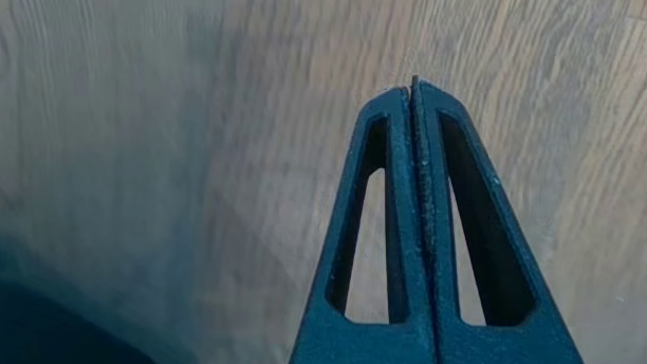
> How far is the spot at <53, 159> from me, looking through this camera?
481 millimetres
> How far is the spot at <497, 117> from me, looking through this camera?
436 millimetres
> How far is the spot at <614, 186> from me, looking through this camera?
451 millimetres
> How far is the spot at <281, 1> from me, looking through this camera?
413 millimetres
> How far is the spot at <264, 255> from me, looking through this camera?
503 millimetres
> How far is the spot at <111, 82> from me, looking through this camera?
450 millimetres
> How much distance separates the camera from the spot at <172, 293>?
528 millimetres
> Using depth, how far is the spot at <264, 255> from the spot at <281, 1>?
187 millimetres
